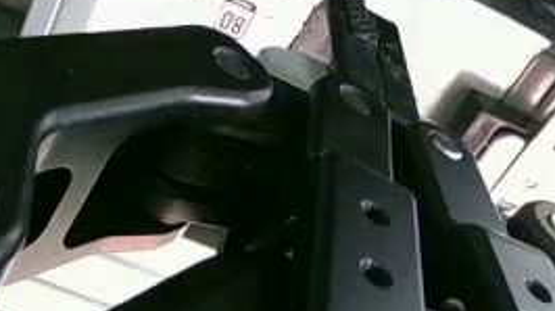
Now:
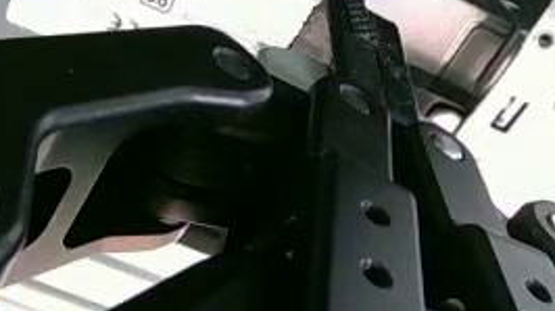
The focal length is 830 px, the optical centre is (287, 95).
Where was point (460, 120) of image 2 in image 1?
[524, 143]
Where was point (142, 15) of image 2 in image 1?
hidden
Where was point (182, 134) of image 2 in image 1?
on the gripper
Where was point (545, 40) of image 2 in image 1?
out of view
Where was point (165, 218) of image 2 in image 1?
on the gripper
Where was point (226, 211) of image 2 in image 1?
on the gripper
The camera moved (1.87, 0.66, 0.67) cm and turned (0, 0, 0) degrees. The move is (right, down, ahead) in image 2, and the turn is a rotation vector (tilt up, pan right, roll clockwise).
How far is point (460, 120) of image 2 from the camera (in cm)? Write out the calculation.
In image 1: (524, 143)
Lens distortion: small
With the camera's turn undone = (524, 143) rotated by (0, 0, 0) degrees = (524, 143)
Parallax in x = 524 − 460 = 64 px
Pixels from centre = 524 − 287 = 237 px
Depth = (focal length × move right − pixels from centre × move ahead) ÷ parallax = (830 × 1.87 − 237 × 0.67) ÷ 64 = (1552.1 − 158.79) ÷ 64 = 1393.31 ÷ 64 = 21.8 cm
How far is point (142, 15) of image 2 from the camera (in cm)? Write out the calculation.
In image 1: hidden, so can't triangulate
Estimated depth ≈ 22.2 cm
